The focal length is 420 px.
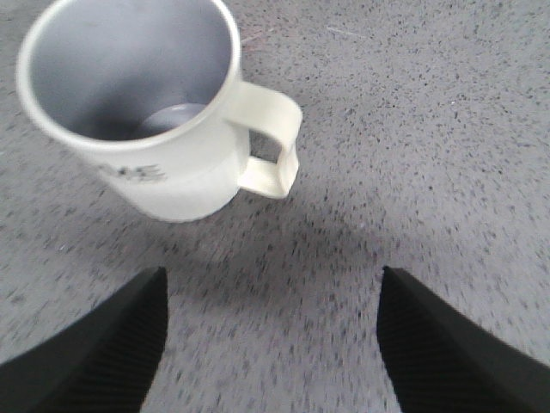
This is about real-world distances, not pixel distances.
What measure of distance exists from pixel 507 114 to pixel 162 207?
21.0cm

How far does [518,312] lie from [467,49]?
16.4cm

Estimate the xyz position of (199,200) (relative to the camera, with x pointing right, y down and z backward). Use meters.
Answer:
(-0.035, 0.002, -0.205)

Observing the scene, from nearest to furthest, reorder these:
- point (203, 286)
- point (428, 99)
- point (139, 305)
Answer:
point (139, 305), point (203, 286), point (428, 99)

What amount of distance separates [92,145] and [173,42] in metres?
0.07

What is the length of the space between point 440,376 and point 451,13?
27.2 cm

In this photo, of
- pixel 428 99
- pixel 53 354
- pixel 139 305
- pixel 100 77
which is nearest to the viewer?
pixel 53 354

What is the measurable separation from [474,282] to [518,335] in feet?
0.10

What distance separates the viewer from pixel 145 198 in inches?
7.44

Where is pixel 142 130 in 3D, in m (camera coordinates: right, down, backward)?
(-0.074, -0.038, -0.243)

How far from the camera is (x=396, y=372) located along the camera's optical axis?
0.338ft

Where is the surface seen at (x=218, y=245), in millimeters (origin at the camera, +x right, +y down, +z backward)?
(-29, 27, -232)

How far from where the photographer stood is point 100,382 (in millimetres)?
74

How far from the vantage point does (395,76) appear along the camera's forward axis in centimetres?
27.0

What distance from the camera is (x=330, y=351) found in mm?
211

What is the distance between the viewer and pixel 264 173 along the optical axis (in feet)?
0.71

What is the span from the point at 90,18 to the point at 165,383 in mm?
166

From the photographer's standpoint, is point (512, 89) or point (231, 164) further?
point (512, 89)

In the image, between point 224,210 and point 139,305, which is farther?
point 224,210

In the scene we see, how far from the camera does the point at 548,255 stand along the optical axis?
0.749ft

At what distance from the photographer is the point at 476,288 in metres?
0.22

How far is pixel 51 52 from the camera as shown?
0.519ft

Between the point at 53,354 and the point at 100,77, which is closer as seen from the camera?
the point at 53,354
